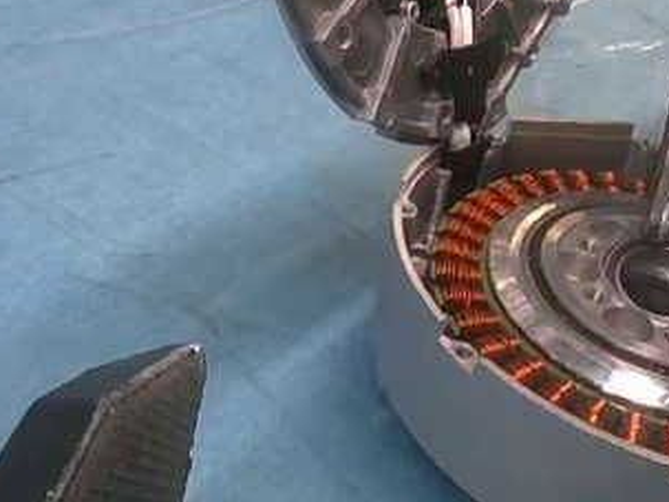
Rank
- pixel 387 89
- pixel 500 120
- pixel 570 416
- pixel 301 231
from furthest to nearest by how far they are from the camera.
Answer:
pixel 301 231 → pixel 500 120 → pixel 387 89 → pixel 570 416

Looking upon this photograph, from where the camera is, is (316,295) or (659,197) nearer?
(659,197)

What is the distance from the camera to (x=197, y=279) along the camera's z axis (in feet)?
0.587

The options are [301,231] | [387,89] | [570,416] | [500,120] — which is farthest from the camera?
[301,231]

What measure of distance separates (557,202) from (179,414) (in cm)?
8.7

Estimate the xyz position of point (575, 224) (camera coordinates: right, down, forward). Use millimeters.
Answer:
(42, -5, 151)

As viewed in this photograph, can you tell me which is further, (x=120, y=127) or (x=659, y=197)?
(x=120, y=127)

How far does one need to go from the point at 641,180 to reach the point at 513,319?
0.174 ft

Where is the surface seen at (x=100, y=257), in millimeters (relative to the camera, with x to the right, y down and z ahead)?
(-47, 2, 181)

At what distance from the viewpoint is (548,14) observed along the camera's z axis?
0.170 m

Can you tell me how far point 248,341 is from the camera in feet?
0.548

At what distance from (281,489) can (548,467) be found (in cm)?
4.5

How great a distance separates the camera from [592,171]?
17.3 cm

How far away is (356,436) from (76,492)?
86 mm

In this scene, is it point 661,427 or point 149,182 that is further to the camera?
point 149,182

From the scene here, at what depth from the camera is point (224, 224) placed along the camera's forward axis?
0.195 metres

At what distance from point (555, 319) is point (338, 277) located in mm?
61

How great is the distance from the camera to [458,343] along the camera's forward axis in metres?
0.125

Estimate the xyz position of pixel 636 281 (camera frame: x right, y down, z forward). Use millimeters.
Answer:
(50, 5, 142)

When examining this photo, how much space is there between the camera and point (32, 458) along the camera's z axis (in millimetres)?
73

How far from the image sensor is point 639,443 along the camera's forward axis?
0.117 meters

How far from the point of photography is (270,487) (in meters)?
0.142

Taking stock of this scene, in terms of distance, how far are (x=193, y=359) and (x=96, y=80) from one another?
155mm
